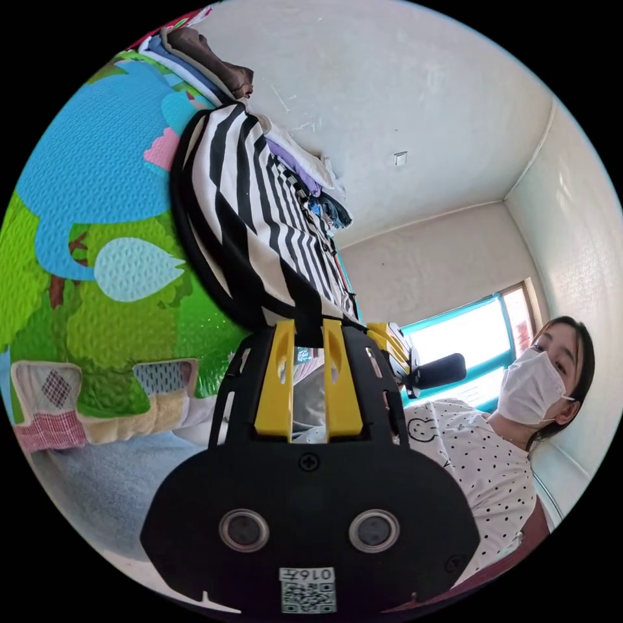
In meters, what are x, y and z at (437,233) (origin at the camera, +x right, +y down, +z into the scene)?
(1.816, -1.260, 2.169)

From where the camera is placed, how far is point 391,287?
2475mm

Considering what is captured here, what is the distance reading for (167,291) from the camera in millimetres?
126

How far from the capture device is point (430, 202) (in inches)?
70.64

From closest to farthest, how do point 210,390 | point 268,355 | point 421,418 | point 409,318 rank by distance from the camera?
point 268,355 < point 210,390 < point 421,418 < point 409,318

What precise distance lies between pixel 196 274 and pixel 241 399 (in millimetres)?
146

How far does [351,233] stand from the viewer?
2.305 metres

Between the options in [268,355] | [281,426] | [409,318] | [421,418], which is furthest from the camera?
[409,318]

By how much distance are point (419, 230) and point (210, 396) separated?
9.892 feet

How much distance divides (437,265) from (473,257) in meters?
0.638

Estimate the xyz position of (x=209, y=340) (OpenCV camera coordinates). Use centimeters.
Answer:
(-10.0, 2.1, 15.6)

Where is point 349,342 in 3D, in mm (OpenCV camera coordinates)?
(19, 13, 98)

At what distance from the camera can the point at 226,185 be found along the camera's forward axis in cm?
23.0

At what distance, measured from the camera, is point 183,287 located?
5.58 inches

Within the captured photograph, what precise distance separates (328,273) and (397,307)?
2.101 meters

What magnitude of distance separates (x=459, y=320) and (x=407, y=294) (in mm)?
941

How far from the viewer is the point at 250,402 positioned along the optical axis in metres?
0.068

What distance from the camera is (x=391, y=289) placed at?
2477 mm

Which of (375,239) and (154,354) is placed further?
(375,239)

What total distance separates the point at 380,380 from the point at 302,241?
1.784ft

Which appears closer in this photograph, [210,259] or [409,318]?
[210,259]

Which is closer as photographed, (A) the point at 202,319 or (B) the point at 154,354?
(B) the point at 154,354

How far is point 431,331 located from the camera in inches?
94.01
